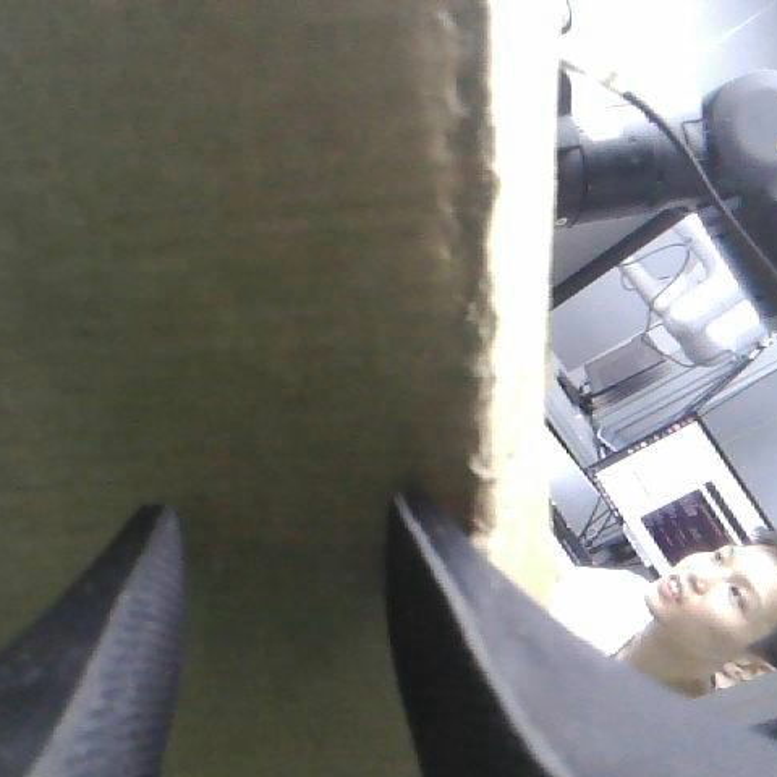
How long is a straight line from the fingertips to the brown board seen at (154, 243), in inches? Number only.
2.0
